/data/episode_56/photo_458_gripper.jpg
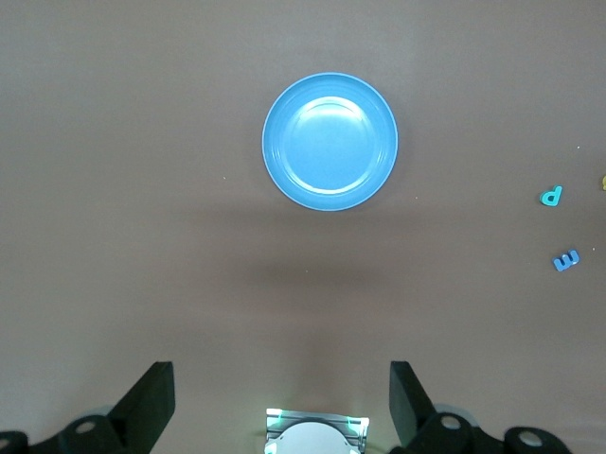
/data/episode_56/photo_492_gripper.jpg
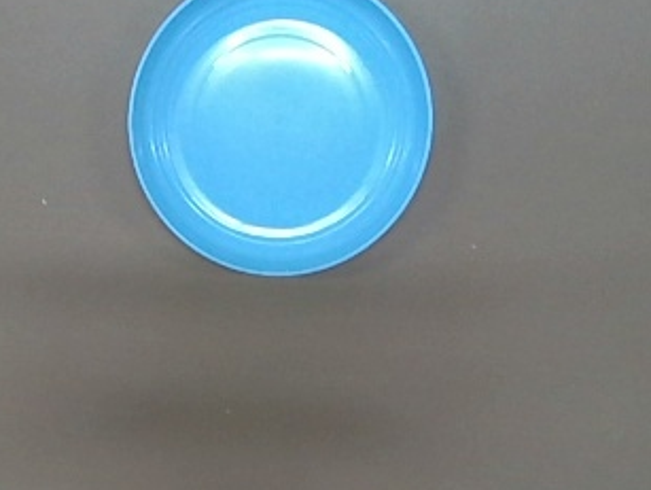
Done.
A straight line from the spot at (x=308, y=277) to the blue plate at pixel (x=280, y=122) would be 109 millimetres long.
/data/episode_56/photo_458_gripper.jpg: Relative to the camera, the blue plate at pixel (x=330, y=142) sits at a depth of 551 millimetres.
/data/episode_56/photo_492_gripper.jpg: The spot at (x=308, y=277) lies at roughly 587 millimetres from the camera.
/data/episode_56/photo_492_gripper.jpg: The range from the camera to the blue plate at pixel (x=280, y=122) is 562 millimetres.
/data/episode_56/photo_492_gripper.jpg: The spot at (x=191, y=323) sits 585 millimetres from the camera.
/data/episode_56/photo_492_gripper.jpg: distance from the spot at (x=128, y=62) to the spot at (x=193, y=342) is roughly 200 millimetres
